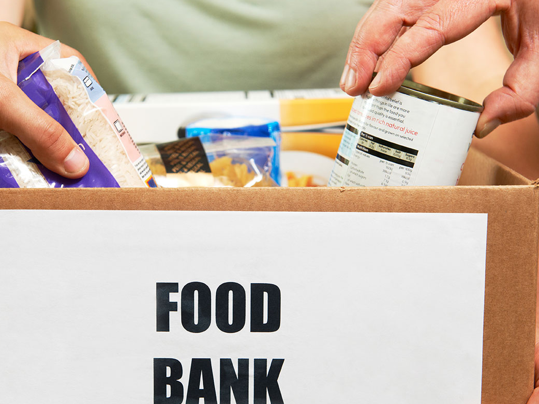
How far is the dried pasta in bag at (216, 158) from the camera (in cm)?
64.4
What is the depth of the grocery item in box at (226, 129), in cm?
69.6
